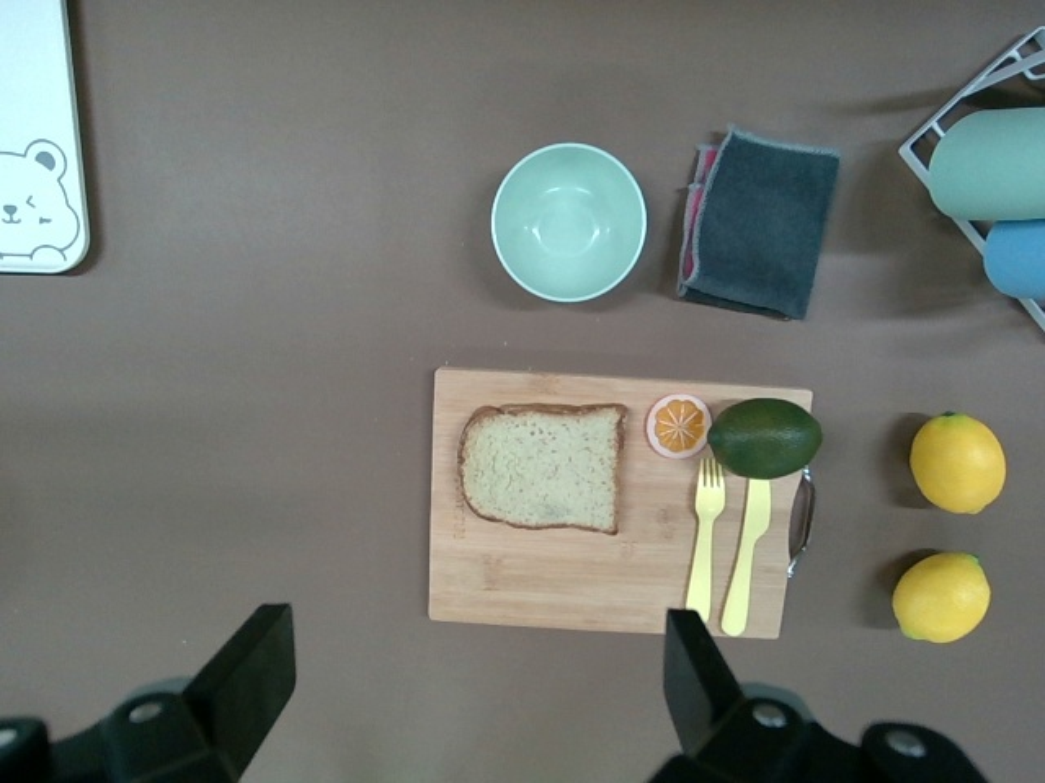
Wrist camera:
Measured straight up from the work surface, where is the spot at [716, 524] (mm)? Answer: 17
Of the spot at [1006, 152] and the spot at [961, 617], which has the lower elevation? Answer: spot at [961, 617]
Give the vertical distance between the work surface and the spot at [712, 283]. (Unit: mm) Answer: 43
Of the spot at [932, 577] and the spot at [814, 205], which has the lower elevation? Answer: spot at [814, 205]
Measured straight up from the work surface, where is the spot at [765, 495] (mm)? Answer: 18
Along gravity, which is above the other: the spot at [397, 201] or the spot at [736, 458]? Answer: spot at [736, 458]
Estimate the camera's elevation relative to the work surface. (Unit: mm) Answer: 559
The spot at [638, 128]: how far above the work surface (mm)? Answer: 0
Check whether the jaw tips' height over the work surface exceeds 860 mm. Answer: nope
